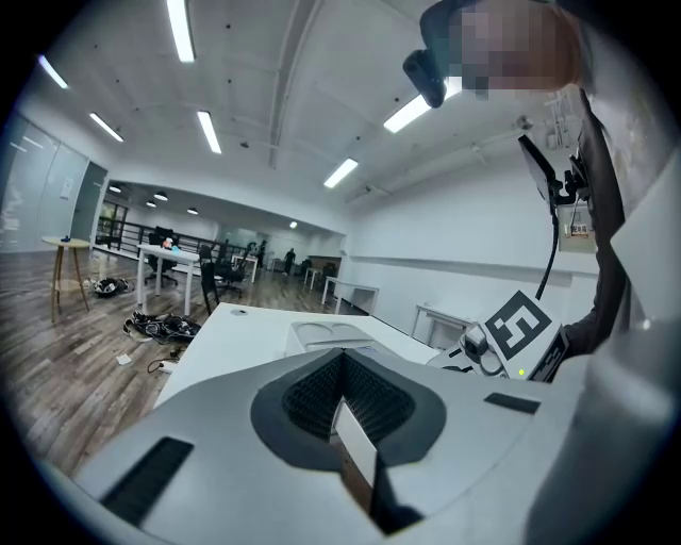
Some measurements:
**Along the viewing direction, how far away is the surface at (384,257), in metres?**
3.518 metres

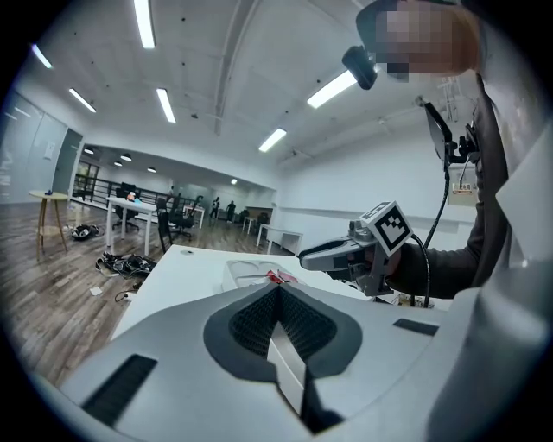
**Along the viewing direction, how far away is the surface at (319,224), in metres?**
3.182 metres

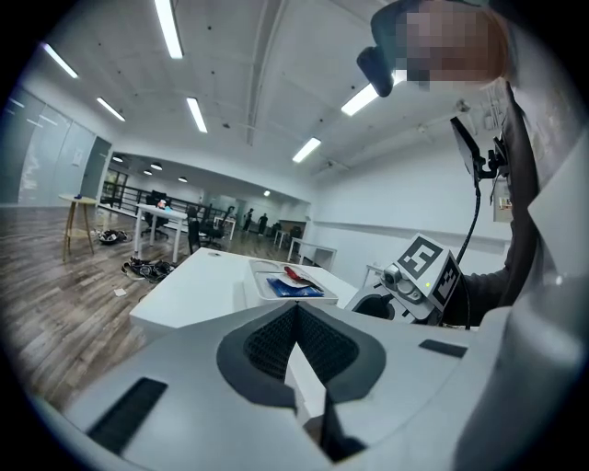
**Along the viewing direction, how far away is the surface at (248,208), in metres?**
5.220 metres

